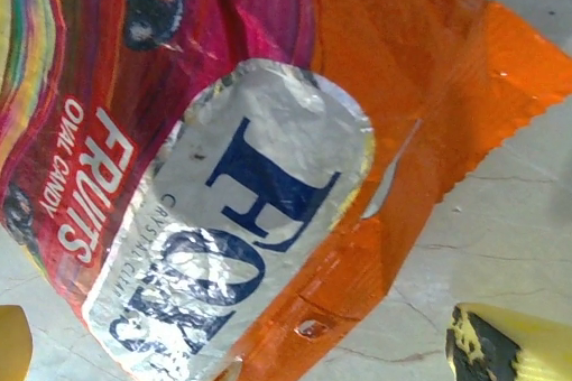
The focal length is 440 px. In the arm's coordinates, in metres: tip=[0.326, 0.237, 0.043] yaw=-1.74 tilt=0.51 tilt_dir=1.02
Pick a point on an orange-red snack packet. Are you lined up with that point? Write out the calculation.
Orange-red snack packet: at (184, 118)
Going straight down, the gripper lands at: (237, 327)
Error right in the picture ≈ -0.003 m
Error up in the picture ≈ 0.046 m
Picture right, in the arm's axes = (cos(yaw), sin(yaw)) = (cos(-1.74), sin(-1.74)) = (-0.168, -0.986)
Picture up, in the arm's axes = (-sin(yaw), cos(yaw)) = (0.986, -0.168)
Move = error right × picture right + error up × picture up = -0.003 × (-0.168, -0.986) + 0.046 × (0.986, -0.168) = (0.046, -0.005) m
New position = tip + move = (0.326, 0.237) + (0.046, -0.005) = (0.372, 0.232) m
Distance to move = √(0.046² + (-0.005)²) = 0.046 m
Lined up (within 0.02 m)? 0.046 ≥ 0.02, so no
